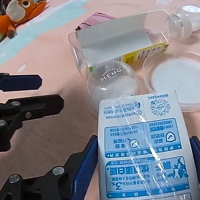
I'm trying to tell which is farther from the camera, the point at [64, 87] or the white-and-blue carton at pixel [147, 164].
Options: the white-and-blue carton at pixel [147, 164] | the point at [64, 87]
the point at [64, 87]
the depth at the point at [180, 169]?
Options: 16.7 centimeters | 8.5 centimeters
8.5 centimeters
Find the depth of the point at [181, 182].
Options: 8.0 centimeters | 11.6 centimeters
8.0 centimeters
